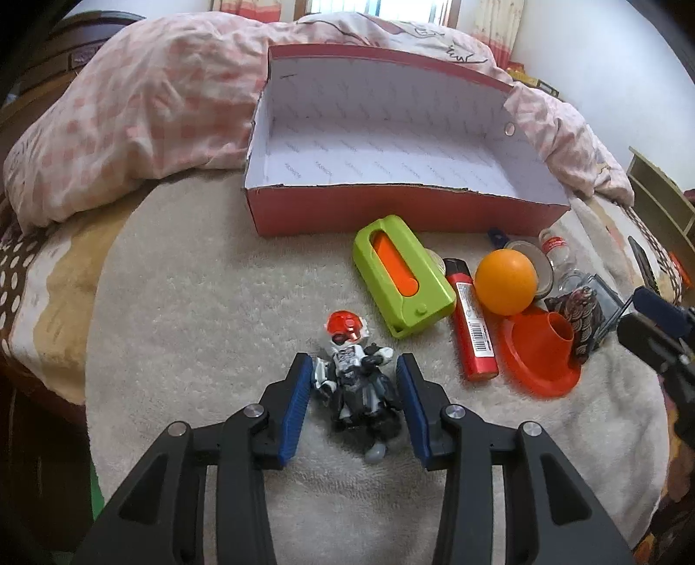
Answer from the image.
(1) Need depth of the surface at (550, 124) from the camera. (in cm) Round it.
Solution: 28 centimetres
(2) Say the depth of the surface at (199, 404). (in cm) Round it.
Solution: 10 centimetres
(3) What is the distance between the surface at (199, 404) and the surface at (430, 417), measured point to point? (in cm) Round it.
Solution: 10 centimetres
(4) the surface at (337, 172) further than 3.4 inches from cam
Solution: Yes
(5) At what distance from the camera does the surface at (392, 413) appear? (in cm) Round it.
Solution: 10 centimetres
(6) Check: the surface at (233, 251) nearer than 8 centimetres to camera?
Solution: No
